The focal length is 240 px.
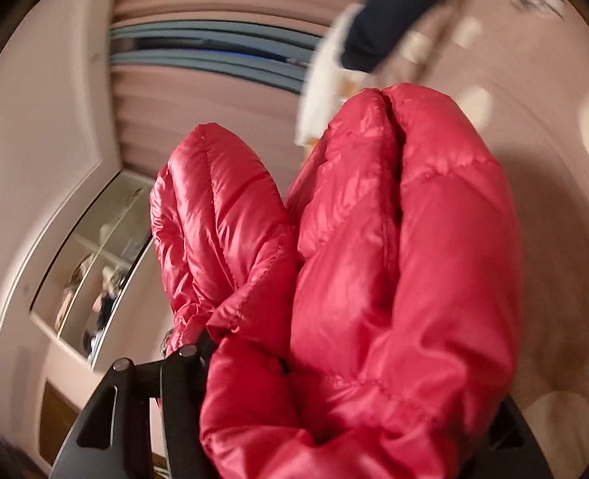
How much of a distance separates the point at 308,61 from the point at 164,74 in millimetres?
936

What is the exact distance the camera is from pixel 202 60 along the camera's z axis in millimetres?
1024

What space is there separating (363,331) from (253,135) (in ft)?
5.09

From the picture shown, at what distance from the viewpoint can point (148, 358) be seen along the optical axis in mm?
1311

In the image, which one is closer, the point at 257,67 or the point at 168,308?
the point at 257,67

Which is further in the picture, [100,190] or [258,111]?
[100,190]

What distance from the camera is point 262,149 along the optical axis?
1.49 meters

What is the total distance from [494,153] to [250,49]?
1.34 meters

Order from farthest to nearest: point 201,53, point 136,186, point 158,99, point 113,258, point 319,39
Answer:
point 136,186
point 113,258
point 158,99
point 201,53
point 319,39

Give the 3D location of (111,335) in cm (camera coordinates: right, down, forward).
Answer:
(-128.2, 65.4, 119.7)

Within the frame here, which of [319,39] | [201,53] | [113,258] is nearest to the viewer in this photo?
[319,39]

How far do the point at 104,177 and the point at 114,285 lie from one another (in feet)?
3.28

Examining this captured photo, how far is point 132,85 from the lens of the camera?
115.5 cm

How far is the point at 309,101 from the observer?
0.65m

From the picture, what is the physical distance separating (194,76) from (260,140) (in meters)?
0.62

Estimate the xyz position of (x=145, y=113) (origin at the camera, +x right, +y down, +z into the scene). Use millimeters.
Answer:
(-1117, -943, 1353)

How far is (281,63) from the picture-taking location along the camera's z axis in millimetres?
1015

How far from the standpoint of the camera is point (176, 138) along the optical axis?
4.961 ft

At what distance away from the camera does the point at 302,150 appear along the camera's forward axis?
1.44 meters

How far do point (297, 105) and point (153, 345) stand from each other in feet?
5.97

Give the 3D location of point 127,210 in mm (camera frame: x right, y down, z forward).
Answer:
(-1420, -250, 1665)

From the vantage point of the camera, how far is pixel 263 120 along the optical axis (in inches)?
52.28

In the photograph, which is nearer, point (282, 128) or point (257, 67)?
point (257, 67)
